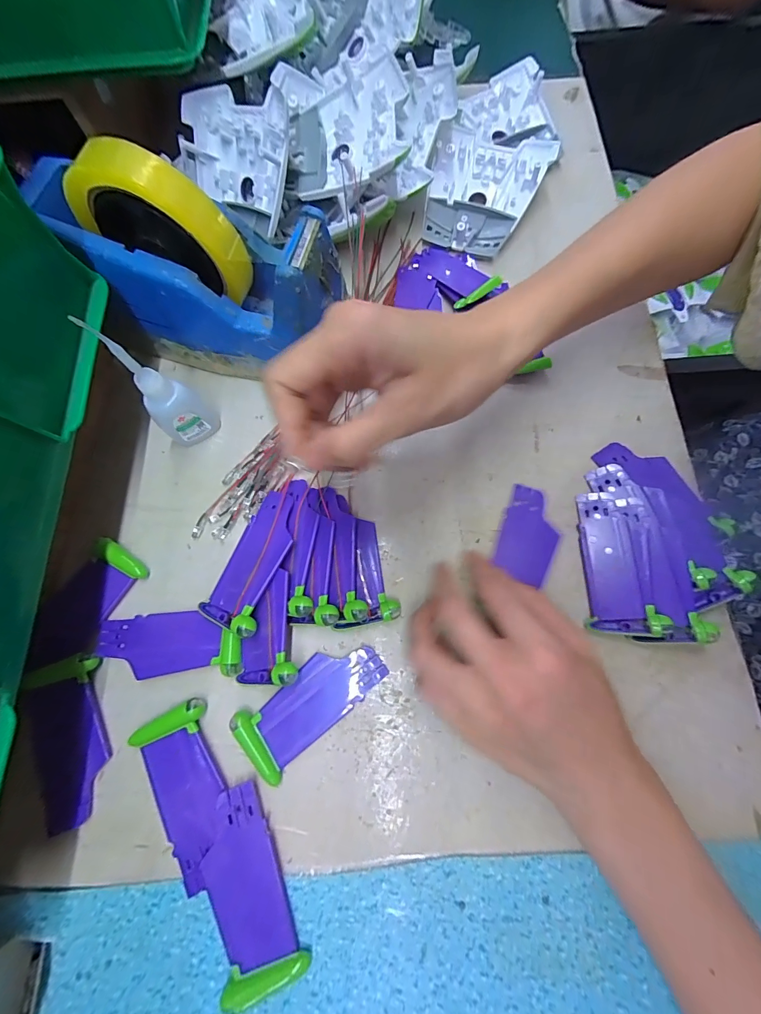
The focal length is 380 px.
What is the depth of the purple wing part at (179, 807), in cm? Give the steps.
Endpoints: (141, 725), (204, 889)
True size ≈ 9.9 cm
Apparent size = sqrt((204 - 141)^2 + (889 - 725)^2) = 176 px
Depth = focal length * true size / apparent size = 380 * 9.9 / 176 = 21.4 cm
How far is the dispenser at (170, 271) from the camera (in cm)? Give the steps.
Endpoints: (20, 187), (339, 299)
True size ≈ 22.5 cm
Apparent size = sqrt((339 - 20)^2 + (299 - 187)^2) = 338 px
Depth = focal length * true size / apparent size = 380 * 22.5 / 338 = 25.3 cm
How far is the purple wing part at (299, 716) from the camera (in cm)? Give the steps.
Endpoints: (372, 649), (254, 769)
True size ≈ 10.1 cm
Apparent size = sqrt((372 - 254)^2 + (769 - 649)^2) = 168 px
Depth = focal length * true size / apparent size = 380 * 10.1 / 168 = 22.8 cm
